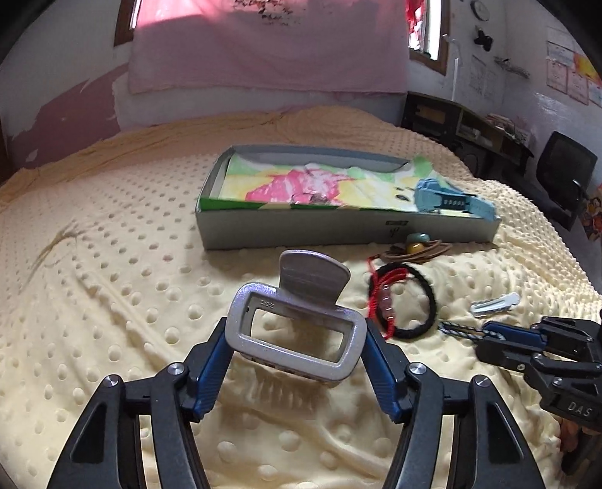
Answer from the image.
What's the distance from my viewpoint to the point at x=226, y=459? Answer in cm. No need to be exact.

About 7 centimetres

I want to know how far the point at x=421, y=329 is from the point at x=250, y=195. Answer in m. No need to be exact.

About 0.22 metres

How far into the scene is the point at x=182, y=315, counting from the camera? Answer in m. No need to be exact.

About 0.13 metres

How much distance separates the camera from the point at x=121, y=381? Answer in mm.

About 57 millimetres

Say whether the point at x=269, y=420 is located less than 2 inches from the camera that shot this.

No

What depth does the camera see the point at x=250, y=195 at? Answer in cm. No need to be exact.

About 27 centimetres

